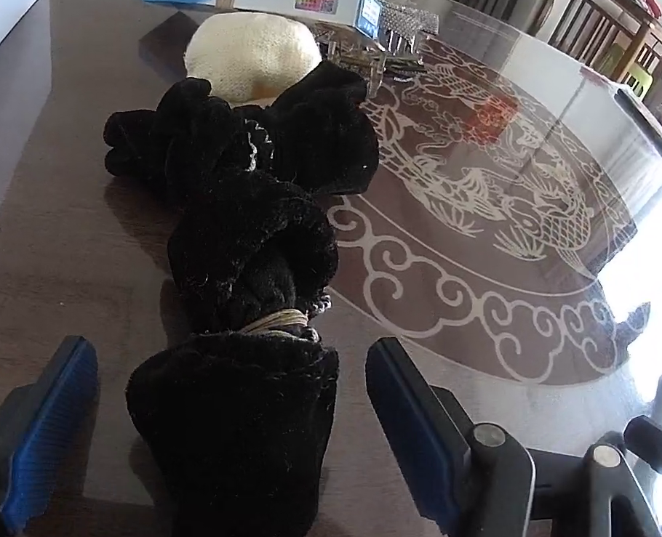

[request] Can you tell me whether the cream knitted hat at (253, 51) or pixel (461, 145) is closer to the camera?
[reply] the cream knitted hat at (253, 51)
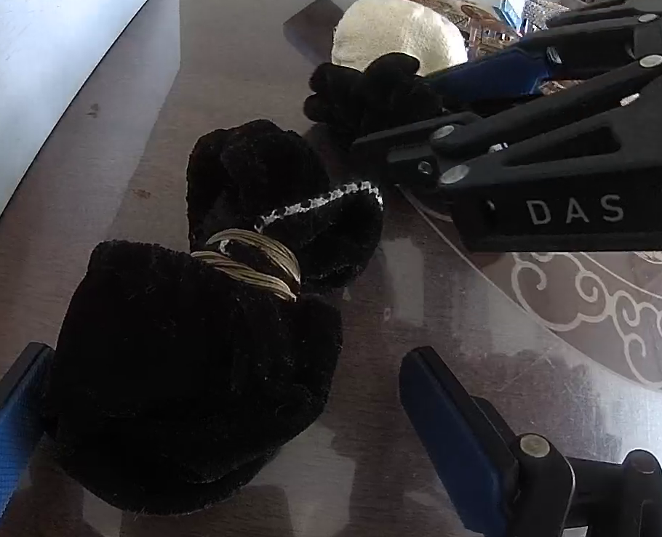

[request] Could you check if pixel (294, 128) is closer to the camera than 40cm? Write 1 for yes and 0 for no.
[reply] 1
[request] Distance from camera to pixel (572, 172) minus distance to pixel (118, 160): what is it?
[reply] -6.6cm
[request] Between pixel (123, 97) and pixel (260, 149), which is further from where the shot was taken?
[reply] pixel (123, 97)
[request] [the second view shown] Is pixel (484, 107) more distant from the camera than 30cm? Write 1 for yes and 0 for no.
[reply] 0
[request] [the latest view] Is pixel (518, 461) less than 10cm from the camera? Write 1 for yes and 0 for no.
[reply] 1
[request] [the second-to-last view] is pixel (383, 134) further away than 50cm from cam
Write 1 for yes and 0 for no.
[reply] 0
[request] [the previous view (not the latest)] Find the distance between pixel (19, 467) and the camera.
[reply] 5.9cm
